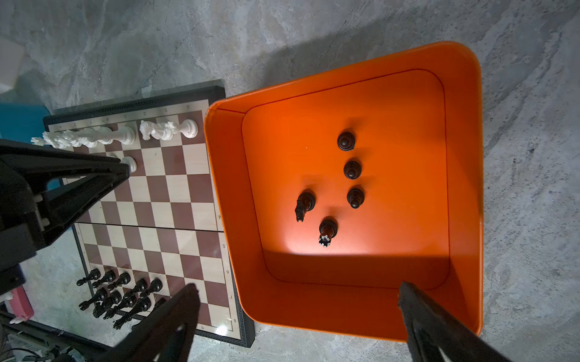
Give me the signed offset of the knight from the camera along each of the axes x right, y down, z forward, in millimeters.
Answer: (6, 21, 190)
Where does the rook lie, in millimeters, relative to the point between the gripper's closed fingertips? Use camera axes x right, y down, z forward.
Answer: (29, -5, 98)
